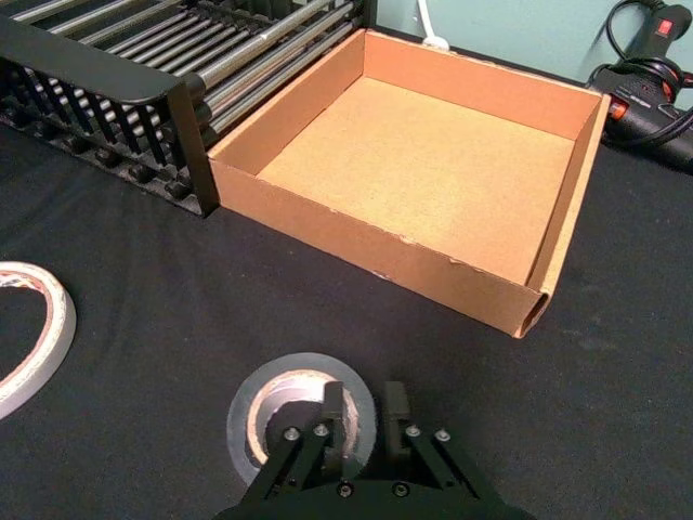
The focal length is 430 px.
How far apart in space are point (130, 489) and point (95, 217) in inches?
6.76

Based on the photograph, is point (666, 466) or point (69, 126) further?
point (69, 126)

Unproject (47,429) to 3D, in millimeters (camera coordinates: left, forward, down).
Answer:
(134, 188, 73)

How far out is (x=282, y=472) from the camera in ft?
0.461

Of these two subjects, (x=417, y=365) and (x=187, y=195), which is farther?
(x=187, y=195)

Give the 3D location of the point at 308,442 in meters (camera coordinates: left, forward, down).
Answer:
(0.014, 0.148, 0.062)

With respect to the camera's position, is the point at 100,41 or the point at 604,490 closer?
the point at 604,490

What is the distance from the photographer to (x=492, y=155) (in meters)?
0.319

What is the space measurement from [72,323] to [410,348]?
6.84 inches

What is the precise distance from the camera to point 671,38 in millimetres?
326

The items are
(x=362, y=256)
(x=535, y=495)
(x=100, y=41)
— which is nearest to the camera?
(x=535, y=495)

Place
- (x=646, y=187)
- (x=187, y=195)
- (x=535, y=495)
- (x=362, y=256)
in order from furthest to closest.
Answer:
(x=646, y=187) > (x=187, y=195) > (x=362, y=256) > (x=535, y=495)

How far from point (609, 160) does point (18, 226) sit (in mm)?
411

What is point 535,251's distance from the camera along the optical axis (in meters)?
0.259

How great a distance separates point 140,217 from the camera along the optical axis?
0.270m

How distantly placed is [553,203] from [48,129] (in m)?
0.362

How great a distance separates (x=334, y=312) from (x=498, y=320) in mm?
85

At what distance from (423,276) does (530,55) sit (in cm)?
31.4

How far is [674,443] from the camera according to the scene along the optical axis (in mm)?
190

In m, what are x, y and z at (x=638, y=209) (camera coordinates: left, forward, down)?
(-0.197, 0.288, -0.039)

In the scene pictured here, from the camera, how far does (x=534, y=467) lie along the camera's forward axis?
0.182 m

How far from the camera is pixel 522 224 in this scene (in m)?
0.274

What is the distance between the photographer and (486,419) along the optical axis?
0.194 meters
